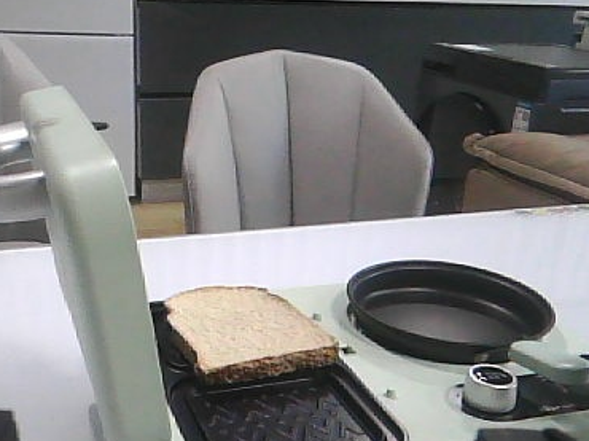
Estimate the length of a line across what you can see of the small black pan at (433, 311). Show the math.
Physical span: about 16.7 cm
Edges: (351, 312), (553, 312)
Span in pixels = 553 - 351 = 202 px
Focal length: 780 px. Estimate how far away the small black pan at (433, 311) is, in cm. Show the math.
Distance from the camera = focal length * physical span / span in pixels = 780 * 16.7 / 202 = 64.5 cm
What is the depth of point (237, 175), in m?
1.447
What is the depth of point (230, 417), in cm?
49.8
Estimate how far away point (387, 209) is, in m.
1.477
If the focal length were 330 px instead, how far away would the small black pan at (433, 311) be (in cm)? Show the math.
Distance from the camera = focal length * physical span / span in pixels = 330 * 16.7 / 202 = 27.3 cm
